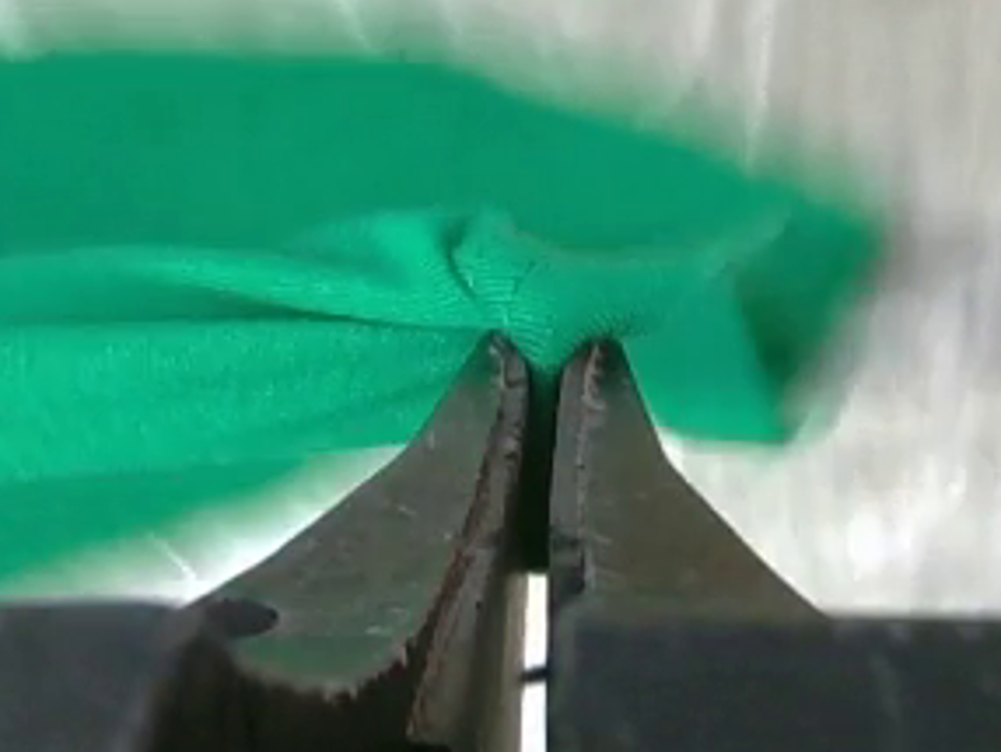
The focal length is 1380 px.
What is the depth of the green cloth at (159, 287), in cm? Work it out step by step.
Physical size: about 14.5 cm
Edge pixels: (148, 52), (171, 520)
Size in the image = sqrt((171 - 148)^2 + (520 - 52)^2) = 469 px
Distance = focal length * physical size / size in the image = 1380 * 14.5 / 469 = 42.7 cm
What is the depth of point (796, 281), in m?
0.40
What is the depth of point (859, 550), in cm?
39.9
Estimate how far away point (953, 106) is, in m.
0.39
